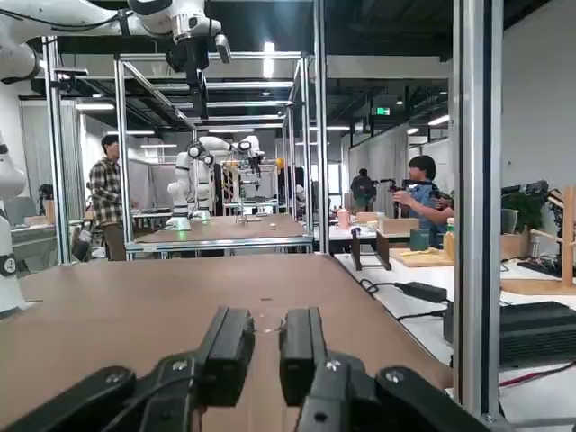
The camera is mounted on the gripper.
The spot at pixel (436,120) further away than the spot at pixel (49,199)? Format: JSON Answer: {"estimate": true}
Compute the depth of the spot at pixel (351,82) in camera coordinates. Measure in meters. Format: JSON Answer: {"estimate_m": 5.99}
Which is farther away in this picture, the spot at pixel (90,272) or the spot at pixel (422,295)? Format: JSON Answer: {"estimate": "spot at pixel (90,272)"}
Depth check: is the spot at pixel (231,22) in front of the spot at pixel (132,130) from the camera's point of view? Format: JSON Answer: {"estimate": true}
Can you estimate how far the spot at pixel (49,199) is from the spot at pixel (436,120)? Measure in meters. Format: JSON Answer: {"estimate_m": 6.07}
